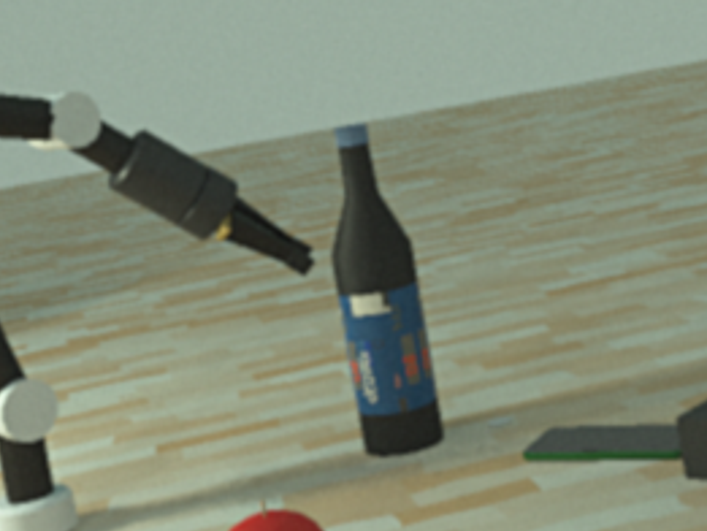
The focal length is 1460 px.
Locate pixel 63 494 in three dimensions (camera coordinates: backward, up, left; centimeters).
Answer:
(-130.6, -19.5, 24.8)

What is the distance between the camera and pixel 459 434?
137.6 centimetres

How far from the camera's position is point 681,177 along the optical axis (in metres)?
2.739

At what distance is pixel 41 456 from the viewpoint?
1.301 m

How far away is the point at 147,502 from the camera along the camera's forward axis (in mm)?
1354

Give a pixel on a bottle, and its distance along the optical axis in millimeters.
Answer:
(383, 312), 1324 millimeters

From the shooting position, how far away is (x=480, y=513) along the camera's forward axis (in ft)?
3.807

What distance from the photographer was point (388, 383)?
52.55 inches

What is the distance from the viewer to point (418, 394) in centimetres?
134.2

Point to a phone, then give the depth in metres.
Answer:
(605, 442), 1.244 metres

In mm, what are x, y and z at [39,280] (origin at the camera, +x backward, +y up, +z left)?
(-2901, -25, 607)

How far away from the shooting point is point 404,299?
1.329m
